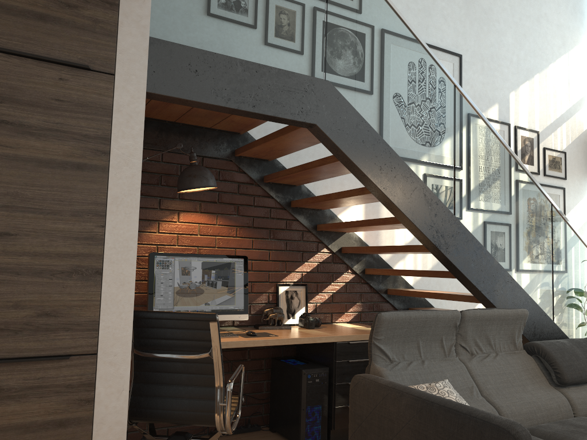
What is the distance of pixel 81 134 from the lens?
2.05m

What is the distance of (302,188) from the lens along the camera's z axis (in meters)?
4.14

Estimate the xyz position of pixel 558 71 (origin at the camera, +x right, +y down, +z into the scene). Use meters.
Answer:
(3.14, -1.76, 6.02)

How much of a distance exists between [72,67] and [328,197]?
1987 mm

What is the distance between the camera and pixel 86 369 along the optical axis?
2.01 m

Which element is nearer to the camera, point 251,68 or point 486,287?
point 251,68

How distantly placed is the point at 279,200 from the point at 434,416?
221 cm

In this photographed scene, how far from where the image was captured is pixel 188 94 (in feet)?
8.05

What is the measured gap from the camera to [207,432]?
365cm

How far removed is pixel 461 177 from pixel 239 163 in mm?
1613

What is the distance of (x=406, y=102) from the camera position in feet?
10.6

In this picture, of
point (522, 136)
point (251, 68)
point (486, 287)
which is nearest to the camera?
point (251, 68)

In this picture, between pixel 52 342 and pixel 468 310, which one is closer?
pixel 52 342

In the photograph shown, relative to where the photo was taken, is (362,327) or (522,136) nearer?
(362,327)

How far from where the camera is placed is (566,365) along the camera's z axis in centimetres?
324

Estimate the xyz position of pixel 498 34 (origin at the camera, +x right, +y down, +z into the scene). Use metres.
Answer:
(2.22, -2.01, 5.51)

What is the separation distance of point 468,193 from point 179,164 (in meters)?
2.03

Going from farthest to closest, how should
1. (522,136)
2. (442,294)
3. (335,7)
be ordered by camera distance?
(522,136) > (442,294) > (335,7)

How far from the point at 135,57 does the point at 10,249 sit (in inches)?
36.9

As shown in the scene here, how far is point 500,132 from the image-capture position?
17.7ft

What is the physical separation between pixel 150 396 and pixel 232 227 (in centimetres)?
159

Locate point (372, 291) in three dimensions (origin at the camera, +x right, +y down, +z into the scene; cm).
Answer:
(69, 62, 445)

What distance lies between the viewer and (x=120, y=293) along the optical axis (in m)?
2.09
